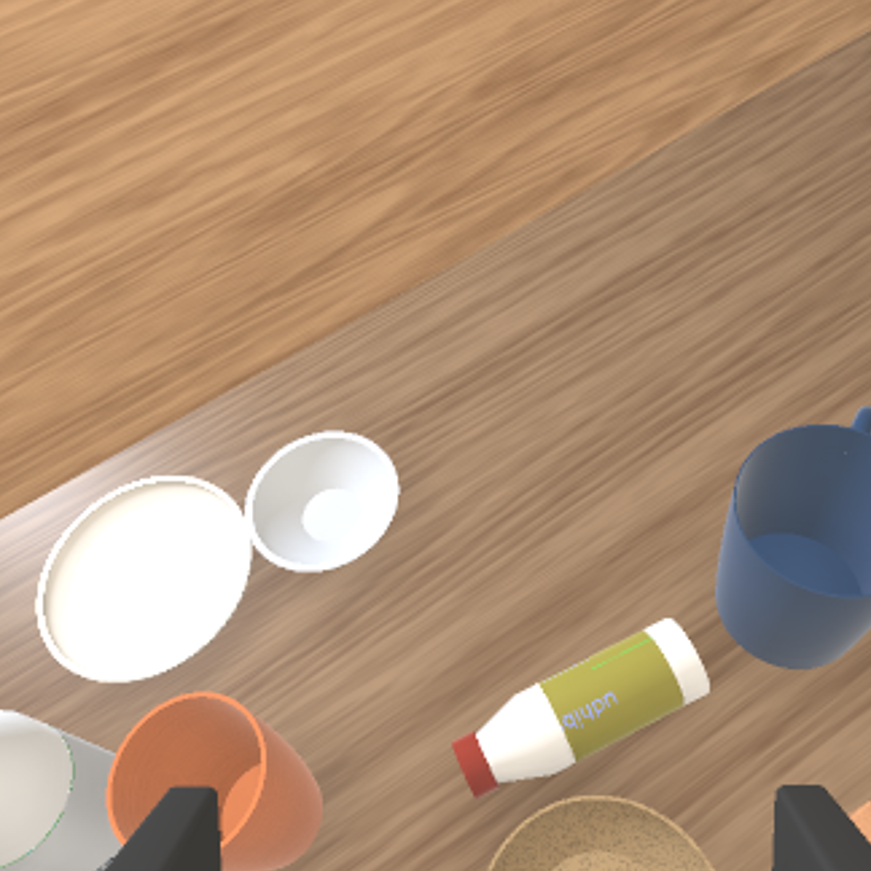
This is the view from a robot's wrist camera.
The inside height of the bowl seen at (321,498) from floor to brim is 22 mm.
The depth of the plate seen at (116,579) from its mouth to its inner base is 9 mm.
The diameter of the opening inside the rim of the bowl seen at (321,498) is 87 mm.
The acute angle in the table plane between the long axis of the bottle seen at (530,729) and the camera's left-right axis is 23°.
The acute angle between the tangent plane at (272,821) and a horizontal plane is 88°.
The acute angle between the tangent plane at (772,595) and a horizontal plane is 89°.
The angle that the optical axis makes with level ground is 56°.
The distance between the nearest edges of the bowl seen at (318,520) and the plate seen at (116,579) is 10 mm.
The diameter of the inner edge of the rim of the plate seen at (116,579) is 128 mm.
